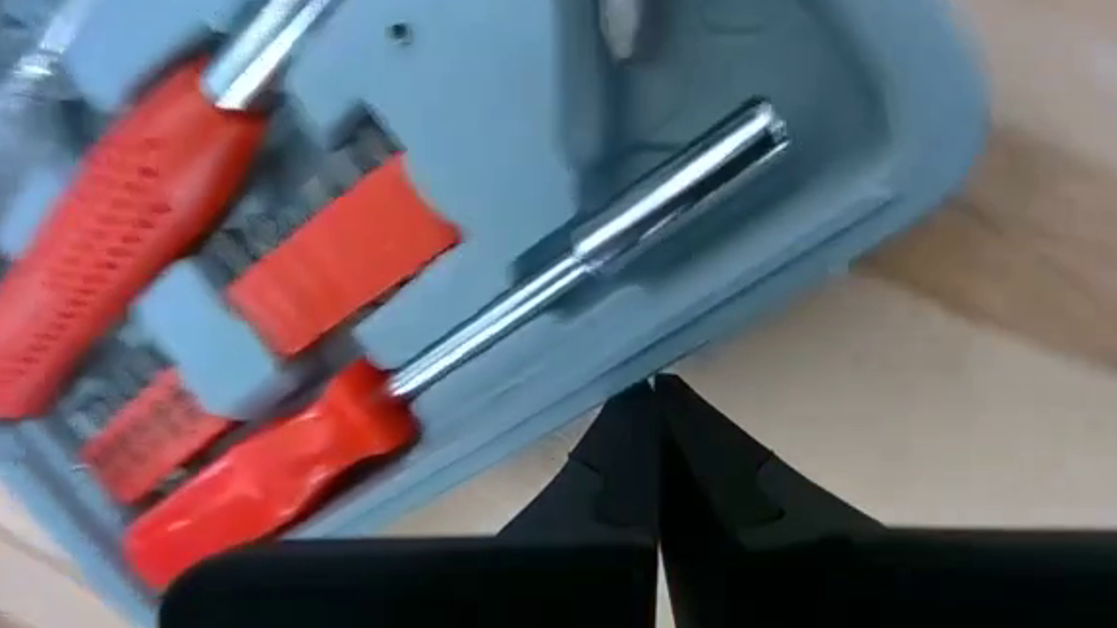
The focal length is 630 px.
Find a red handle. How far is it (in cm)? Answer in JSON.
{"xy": [294, 460], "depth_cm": 12.3}
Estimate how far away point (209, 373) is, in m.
0.125
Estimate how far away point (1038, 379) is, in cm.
10.2
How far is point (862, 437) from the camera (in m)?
0.114
